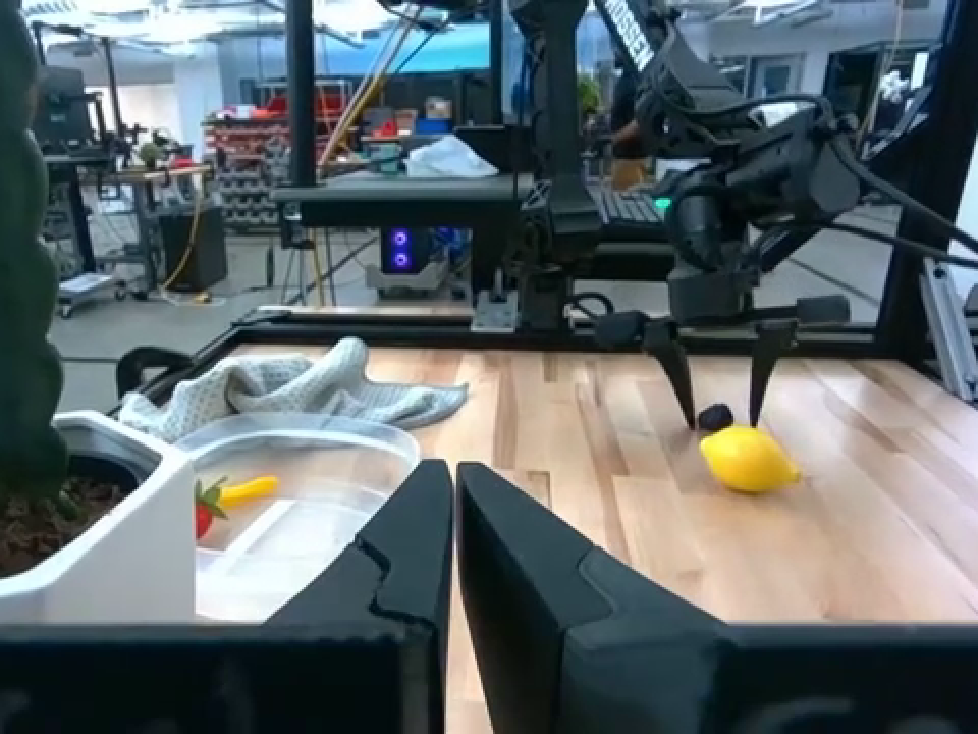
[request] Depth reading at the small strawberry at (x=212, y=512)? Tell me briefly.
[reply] The small strawberry at (x=212, y=512) sits about 46.4 centimetres away.
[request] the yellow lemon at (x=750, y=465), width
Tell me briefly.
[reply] Around 4.9 centimetres across.
